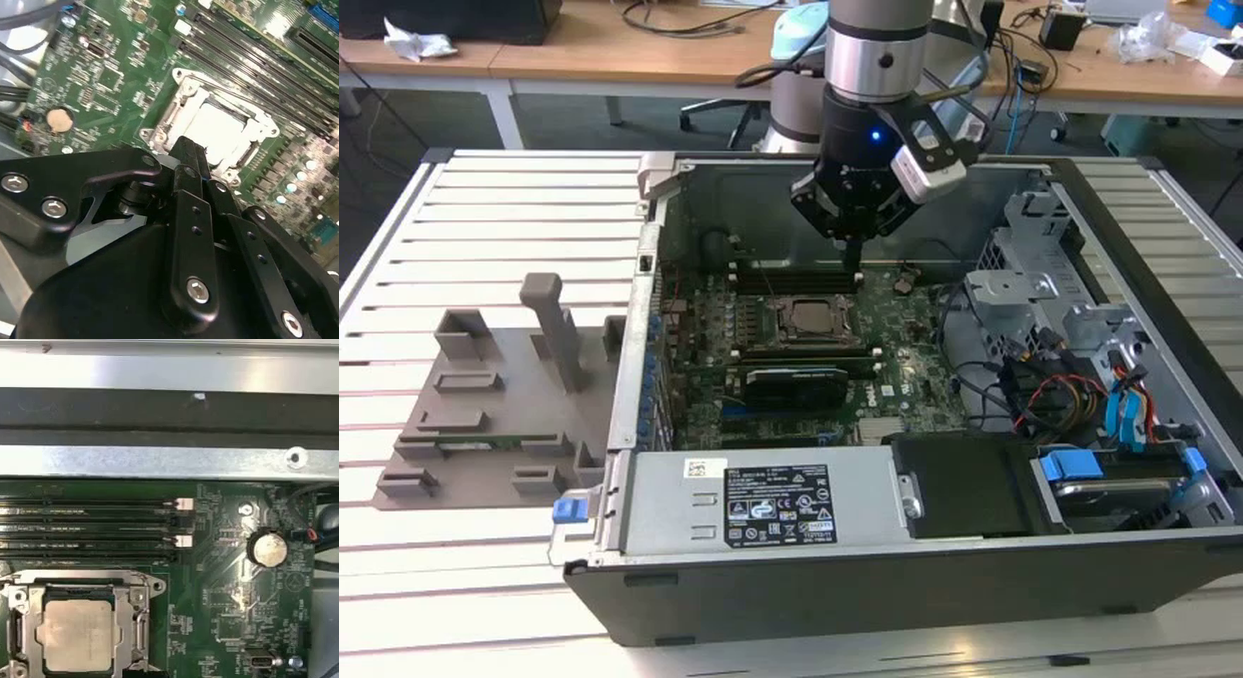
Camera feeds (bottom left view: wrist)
To grasp the cpu near (x=77, y=636), what opening width is needed? Use inches. Number only.
Answer:
1.8
For this image, determine the depth of the cpu near (x=77, y=636). Use inches. Number only.
Answer:
9.3
